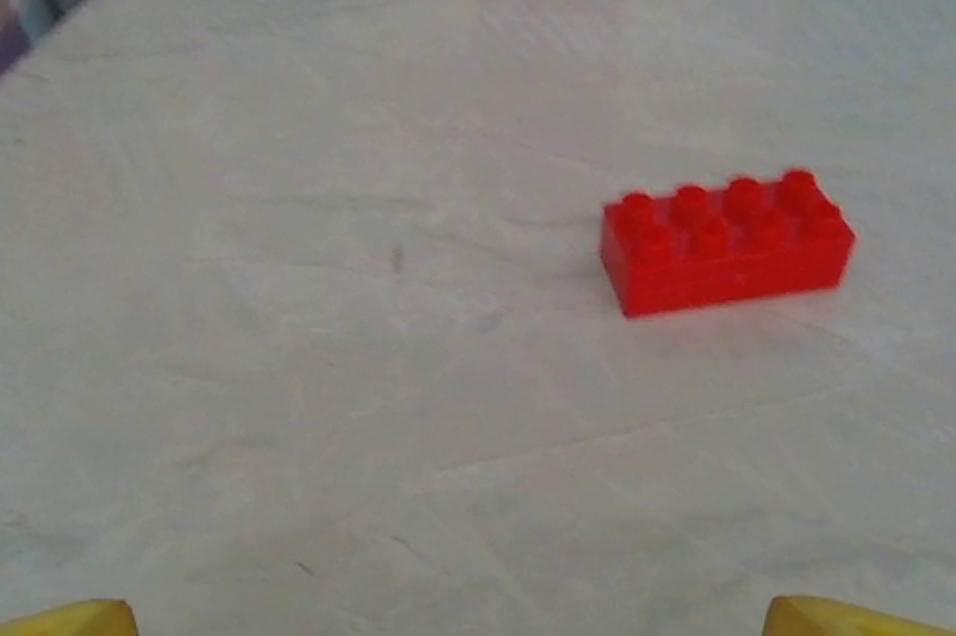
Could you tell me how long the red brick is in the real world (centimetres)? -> about 7 cm
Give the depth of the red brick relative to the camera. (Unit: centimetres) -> about 21 cm
